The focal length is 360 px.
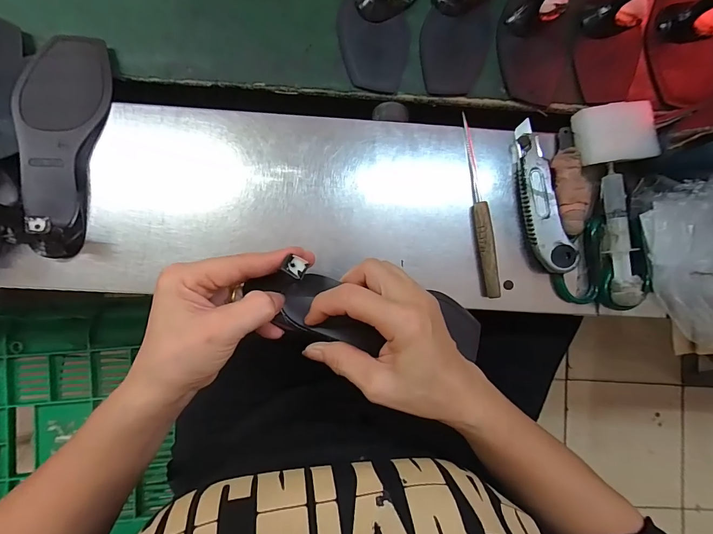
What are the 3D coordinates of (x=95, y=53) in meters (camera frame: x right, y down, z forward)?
(-0.272, -0.223, 0.380)

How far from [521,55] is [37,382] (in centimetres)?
83.9

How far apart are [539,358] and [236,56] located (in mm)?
528

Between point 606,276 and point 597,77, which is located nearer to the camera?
point 606,276

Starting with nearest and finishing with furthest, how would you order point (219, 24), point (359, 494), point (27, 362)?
1. point (359, 494)
2. point (219, 24)
3. point (27, 362)

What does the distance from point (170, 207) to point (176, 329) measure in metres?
0.20

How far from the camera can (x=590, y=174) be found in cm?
40.0

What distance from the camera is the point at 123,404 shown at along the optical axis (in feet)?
0.77

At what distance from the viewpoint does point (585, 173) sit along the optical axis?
403 millimetres

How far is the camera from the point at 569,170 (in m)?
0.39

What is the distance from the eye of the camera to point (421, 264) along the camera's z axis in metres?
0.39

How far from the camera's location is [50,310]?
0.64 meters

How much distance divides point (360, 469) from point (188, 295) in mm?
157

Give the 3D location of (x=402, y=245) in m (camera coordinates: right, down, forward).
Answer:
(0.049, -0.023, 0.387)

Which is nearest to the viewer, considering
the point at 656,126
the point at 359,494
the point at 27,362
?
the point at 359,494

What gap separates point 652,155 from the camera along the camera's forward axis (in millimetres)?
365

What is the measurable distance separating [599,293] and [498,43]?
305mm

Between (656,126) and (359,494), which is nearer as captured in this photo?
(359,494)

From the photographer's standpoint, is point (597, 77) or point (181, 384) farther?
point (597, 77)

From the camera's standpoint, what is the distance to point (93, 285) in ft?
1.24

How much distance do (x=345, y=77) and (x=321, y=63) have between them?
3.3cm

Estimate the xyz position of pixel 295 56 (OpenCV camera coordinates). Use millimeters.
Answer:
(-68, -237, 410)

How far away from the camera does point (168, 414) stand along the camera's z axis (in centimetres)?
24.9
